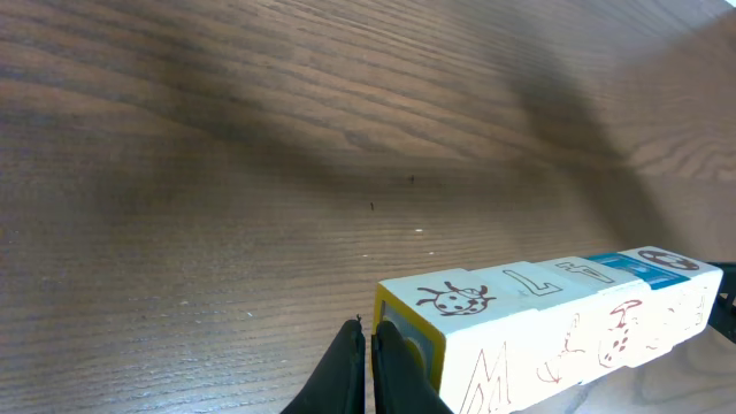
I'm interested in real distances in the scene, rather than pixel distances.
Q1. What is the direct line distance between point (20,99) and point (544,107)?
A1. 37.1 cm

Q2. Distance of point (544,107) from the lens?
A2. 35.0 cm

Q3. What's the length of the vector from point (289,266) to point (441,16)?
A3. 23.3 cm

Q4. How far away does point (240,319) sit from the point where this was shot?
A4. 18.9 cm

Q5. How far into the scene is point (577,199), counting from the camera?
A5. 35.1 cm

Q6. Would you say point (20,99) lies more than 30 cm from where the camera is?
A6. no

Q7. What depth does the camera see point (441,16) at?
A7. 30.1 cm

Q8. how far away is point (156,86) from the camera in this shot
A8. 18.8 cm

